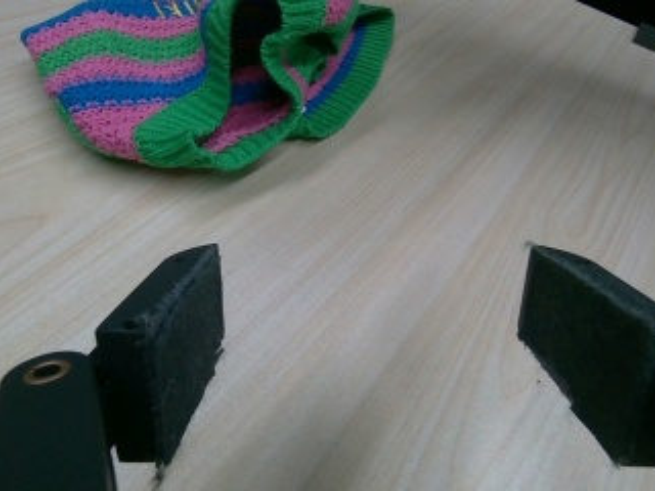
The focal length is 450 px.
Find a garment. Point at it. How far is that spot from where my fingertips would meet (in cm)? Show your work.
Where the fingertips would meet: at (371, 275), depth ≈ 11.4 cm
Garment: at (207, 82), depth ≈ 19.5 cm
Ahead = object depth - fingertip depth = 19.5 - 11.4 = 8.1 cm
Right of the fingertips ≈ -6.5 cm
Down from the fingertips ≈ -7.9 cm
Total distance = √(ahead² + right² + down²) = √(8.1² + (-6.5)² + (-7.9)²) = 13.0 cm
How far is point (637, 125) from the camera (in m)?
0.279
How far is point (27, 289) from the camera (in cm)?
14.5
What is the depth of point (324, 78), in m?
0.242
